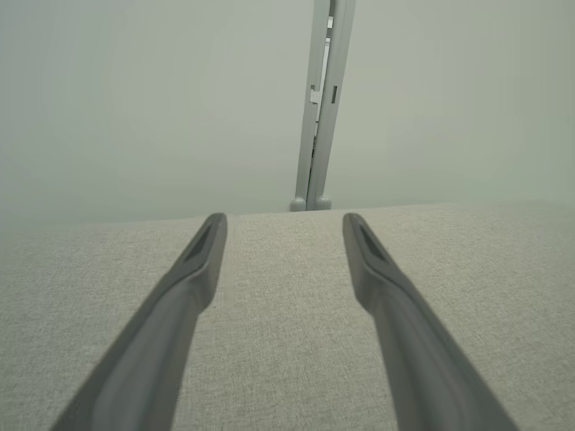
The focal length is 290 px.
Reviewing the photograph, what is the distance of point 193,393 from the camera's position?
18.1 centimetres

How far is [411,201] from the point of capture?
796mm

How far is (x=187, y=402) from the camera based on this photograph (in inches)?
6.94

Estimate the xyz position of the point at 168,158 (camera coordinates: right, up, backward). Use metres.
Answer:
(-0.244, 0.118, -0.583)

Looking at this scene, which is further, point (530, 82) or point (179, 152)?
point (530, 82)

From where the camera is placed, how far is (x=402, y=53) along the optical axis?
1.932 feet

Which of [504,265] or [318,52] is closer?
[504,265]

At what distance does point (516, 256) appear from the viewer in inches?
13.58

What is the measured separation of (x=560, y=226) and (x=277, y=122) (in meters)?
0.504

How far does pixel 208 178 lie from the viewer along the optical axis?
24.70 inches

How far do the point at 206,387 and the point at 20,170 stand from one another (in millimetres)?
603

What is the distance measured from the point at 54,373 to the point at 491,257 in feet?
1.374

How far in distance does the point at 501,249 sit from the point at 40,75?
2.412 ft

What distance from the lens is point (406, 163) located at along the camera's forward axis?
0.732 m

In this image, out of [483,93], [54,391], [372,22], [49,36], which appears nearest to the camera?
[54,391]

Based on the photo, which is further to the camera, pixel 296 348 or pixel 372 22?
pixel 372 22

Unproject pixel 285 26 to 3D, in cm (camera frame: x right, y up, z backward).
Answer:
(-0.3, 34.5, -51.6)

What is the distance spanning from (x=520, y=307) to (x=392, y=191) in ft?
1.709

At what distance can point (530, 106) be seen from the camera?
717 mm

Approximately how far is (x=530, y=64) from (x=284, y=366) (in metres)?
0.848

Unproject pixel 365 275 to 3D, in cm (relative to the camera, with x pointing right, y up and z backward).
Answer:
(2.2, -1.7, -8.5)

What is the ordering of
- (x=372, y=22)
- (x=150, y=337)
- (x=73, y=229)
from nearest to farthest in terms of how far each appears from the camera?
(x=150, y=337), (x=73, y=229), (x=372, y=22)

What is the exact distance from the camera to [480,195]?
2.744 ft
